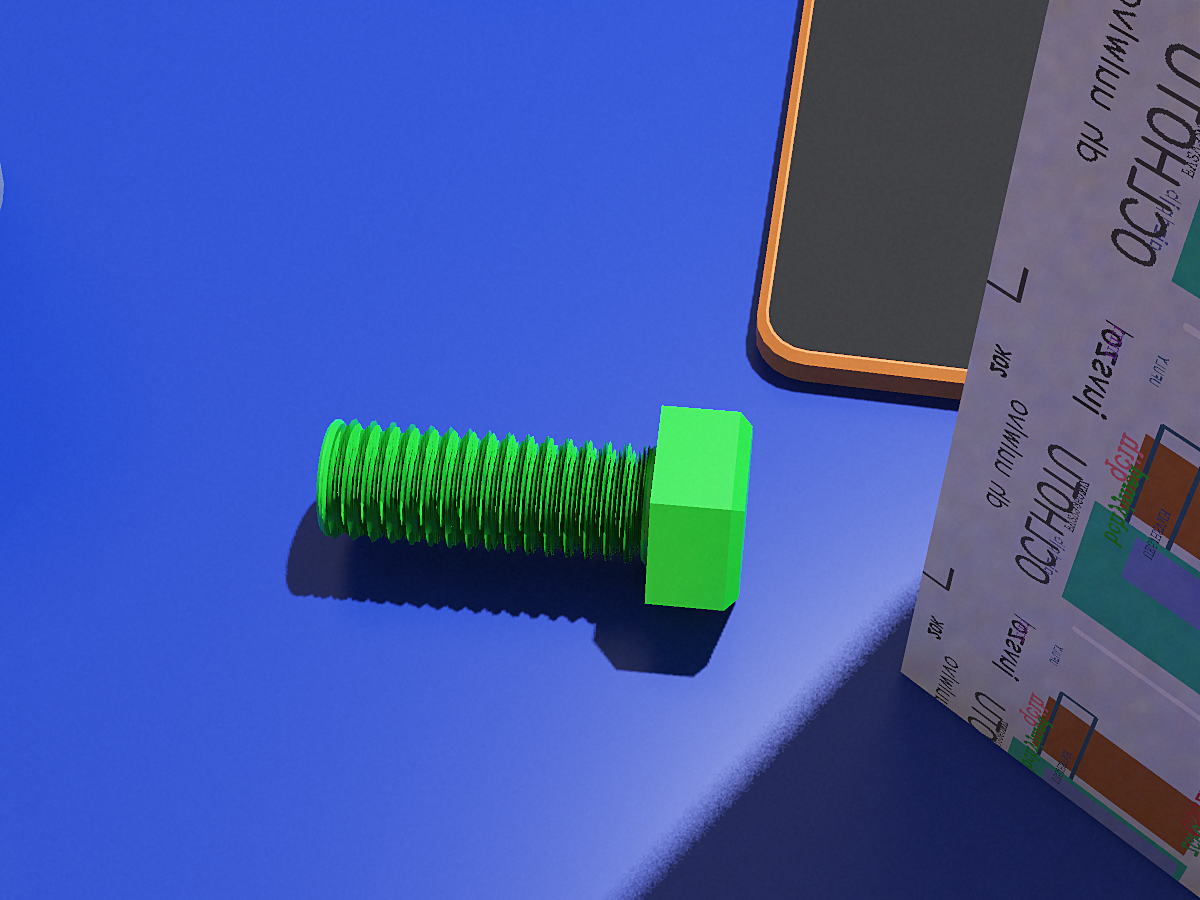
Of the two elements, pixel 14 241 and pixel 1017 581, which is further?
pixel 14 241

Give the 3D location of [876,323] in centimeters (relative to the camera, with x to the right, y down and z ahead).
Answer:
(4.8, -2.2, 35.2)

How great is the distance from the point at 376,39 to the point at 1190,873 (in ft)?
0.73

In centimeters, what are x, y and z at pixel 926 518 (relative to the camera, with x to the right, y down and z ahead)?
(5.5, 1.2, 34.0)

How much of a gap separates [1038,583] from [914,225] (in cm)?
10.7

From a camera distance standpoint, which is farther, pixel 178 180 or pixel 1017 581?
pixel 178 180

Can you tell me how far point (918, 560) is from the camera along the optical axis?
33.5 cm

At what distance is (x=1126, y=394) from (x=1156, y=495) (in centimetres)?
1.6

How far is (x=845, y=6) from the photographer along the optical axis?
393mm

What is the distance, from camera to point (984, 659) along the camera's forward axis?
30.0 centimetres

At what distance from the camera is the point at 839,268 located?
1.176 feet

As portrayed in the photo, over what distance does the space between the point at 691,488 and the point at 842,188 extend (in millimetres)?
87

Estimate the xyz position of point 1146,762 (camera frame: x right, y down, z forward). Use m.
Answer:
(0.078, 0.044, 0.286)

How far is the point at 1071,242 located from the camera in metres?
0.22

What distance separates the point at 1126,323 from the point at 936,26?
0.589 ft

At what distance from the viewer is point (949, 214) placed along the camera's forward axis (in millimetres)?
364

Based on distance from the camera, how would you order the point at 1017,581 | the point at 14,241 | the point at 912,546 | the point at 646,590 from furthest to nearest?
the point at 14,241, the point at 912,546, the point at 646,590, the point at 1017,581

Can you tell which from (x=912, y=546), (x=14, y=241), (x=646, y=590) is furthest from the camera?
(x=14, y=241)

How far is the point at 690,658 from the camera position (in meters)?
0.33

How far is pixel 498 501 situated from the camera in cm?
31.9

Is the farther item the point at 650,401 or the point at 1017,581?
the point at 650,401

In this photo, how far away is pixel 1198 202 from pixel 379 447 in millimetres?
155

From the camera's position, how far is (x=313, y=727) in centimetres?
32.2
